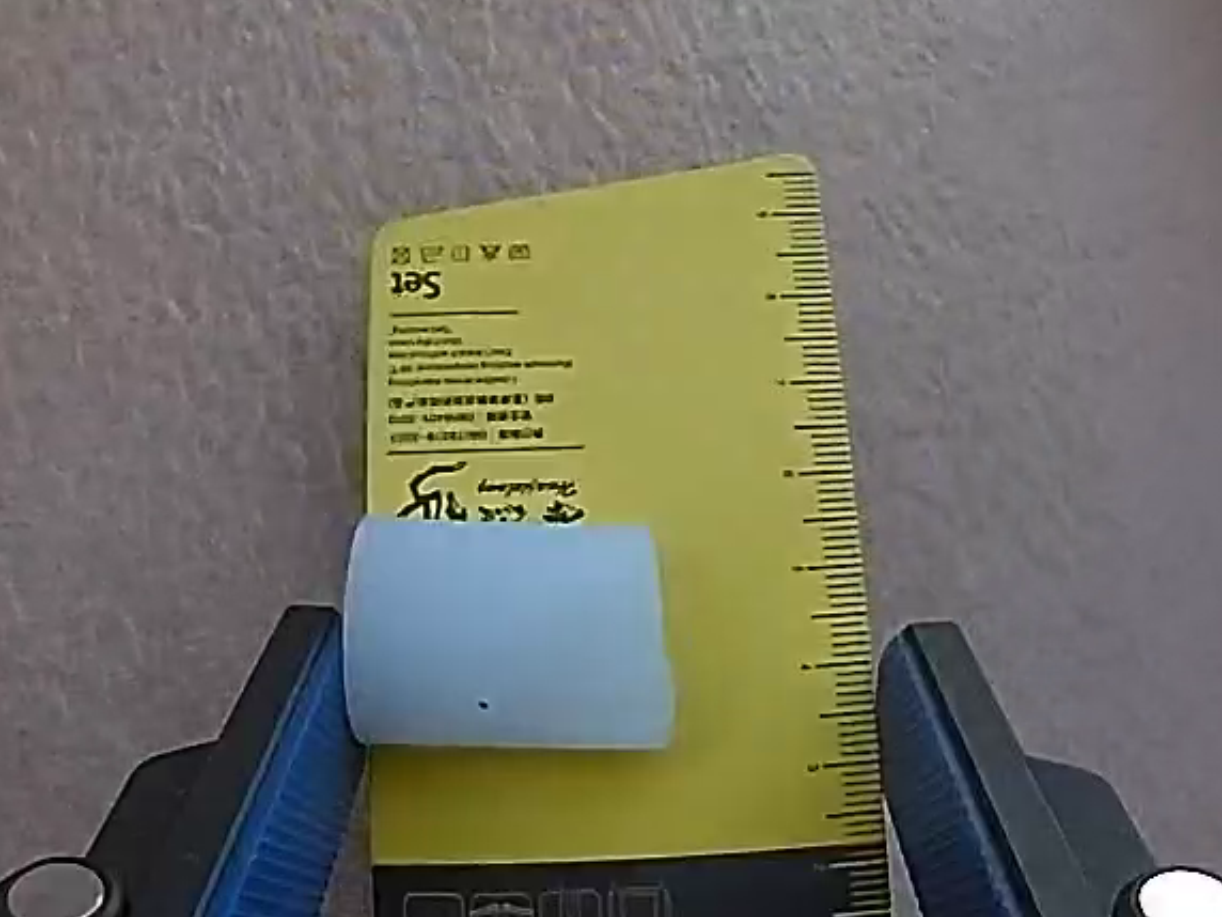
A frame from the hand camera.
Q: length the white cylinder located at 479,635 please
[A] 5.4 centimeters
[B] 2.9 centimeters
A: B
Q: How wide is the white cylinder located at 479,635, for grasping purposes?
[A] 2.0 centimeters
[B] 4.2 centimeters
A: A
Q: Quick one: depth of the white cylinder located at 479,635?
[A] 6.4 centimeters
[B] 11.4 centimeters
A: B
